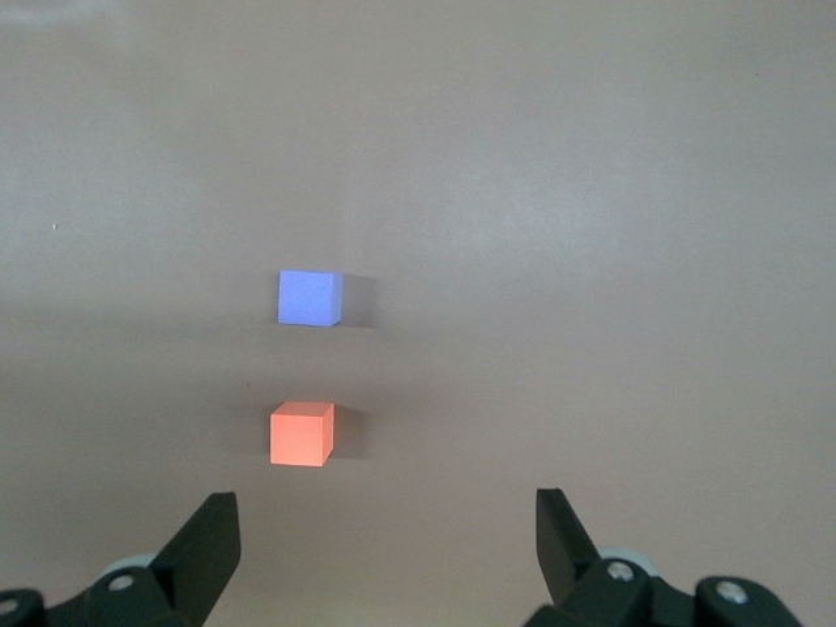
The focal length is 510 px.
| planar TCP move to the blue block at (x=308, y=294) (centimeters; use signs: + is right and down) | (-11.1, -3.6) |
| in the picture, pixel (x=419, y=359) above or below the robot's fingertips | above |
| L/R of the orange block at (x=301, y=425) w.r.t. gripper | left |
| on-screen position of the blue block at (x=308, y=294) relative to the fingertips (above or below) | above |
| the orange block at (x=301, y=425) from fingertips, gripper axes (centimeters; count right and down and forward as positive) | (-12.5, 11.6, 41.3) |
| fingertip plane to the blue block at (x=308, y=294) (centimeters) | 41.0 |
